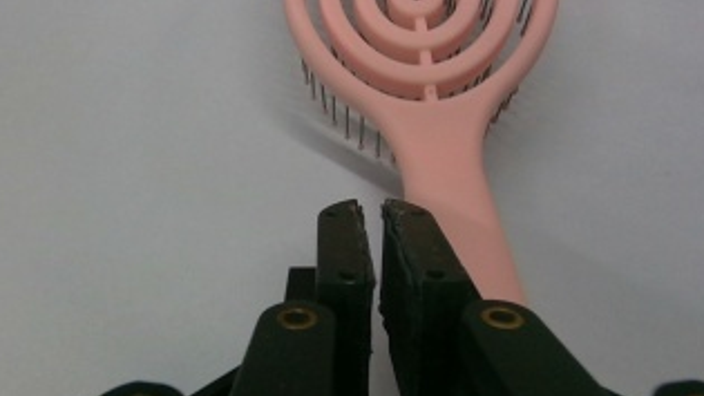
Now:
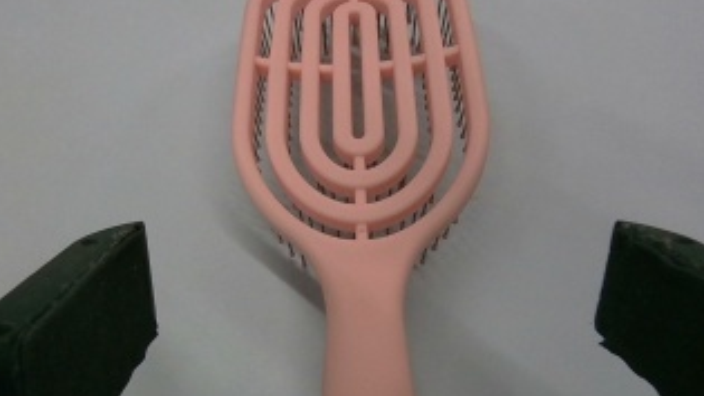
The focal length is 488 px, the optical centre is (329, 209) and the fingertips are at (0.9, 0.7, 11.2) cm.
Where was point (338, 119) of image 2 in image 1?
out of view
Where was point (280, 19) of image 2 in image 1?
out of view
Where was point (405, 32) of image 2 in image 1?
out of view
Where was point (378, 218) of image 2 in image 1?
[447, 77]
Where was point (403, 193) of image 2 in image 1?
[470, 51]
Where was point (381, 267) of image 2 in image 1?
[454, 124]
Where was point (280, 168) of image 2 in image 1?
[341, 34]
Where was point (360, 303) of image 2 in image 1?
[437, 159]
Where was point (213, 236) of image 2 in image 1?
[262, 133]
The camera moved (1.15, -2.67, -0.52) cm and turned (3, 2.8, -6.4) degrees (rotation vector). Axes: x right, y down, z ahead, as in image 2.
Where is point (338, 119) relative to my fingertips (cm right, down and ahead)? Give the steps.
In image 1: out of view, so can't triangulate
Estimated depth ≈ 12.7 cm
Right of the camera = (x - centre x) * depth / focal length = (338 - 329) * 12.7 / 488 = 0.2 cm
Down from the camera = (y - centre y) * depth / focal length = (119 - 209) * 12.7 / 488 = -2.3 cm
From the fingertips = (right, down, depth) - fingertips = (0.2, -2.3, 12.7) - (0.9, 0.7, 11.2) = (-0.7, -3.0, 1.5) cm
Is that point where the fingertips would close? no
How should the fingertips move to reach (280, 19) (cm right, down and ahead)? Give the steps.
In image 1: out of view, so can't triangulate
Estimated depth ≈ 15.6 cm
Right of the camera = (x - centre x) * depth / focal length = (280 - 329) * 15.6 / 488 = -1.6 cm
Down from the camera = (y - centre y) * depth / focal length = (19 - 209) * 15.6 / 488 = -6.1 cm
From the fingertips = (right, down, depth) - fingertips = (-1.6, -6.1, 15.6) - (0.9, 0.7, 11.2) = (-2.5, -6.8, 4.4) cm
Is that point where the fingertips would close? no
